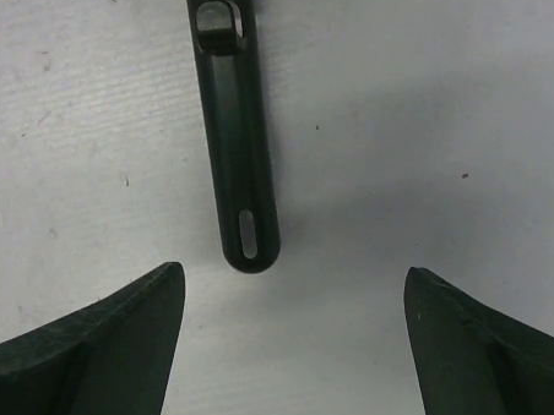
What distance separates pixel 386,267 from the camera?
20.2 cm
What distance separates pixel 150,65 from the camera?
18.8 cm
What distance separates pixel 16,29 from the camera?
18.6 cm
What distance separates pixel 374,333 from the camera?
20.8 cm
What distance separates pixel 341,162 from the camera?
19.4 cm
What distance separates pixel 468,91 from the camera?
18.8 cm
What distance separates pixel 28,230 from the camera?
20.0 cm
